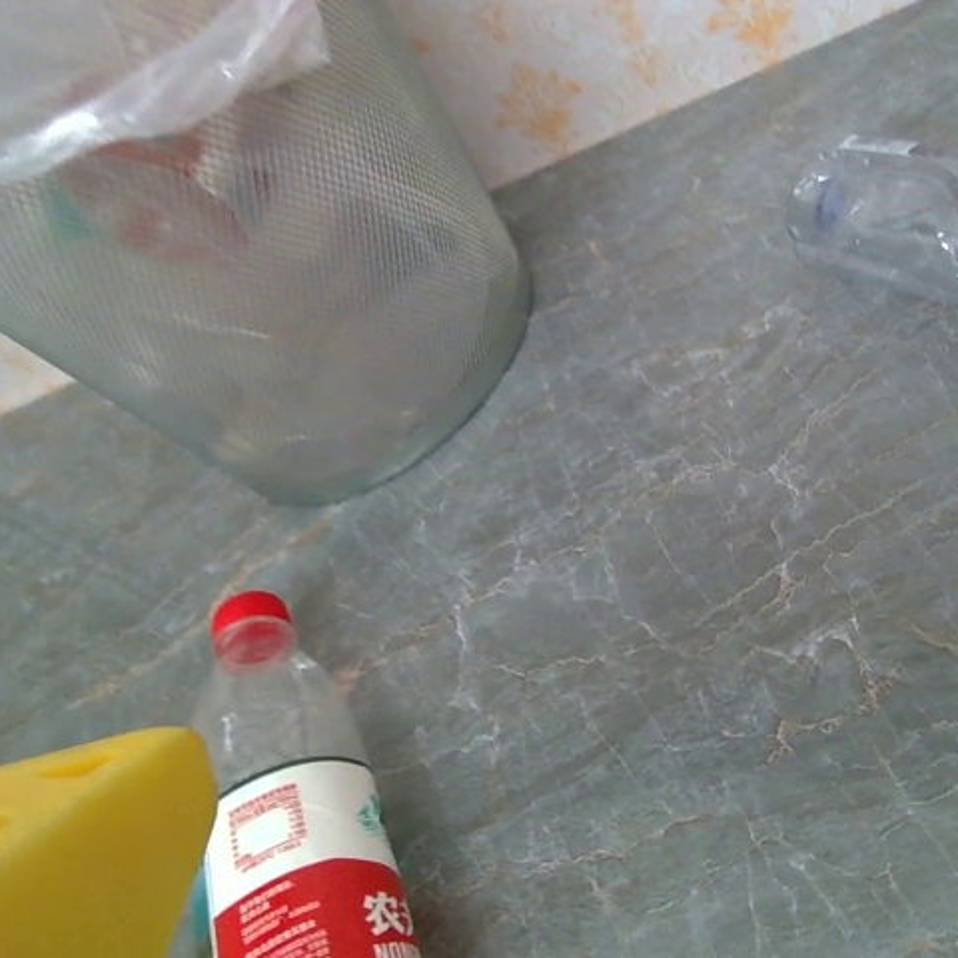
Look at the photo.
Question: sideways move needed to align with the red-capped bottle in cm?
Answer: 8.8 centimetres left.

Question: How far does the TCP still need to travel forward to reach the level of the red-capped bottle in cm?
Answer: About 8.4 centimetres.

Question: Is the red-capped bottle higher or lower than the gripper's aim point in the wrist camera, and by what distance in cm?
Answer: 13.8 centimetres down.

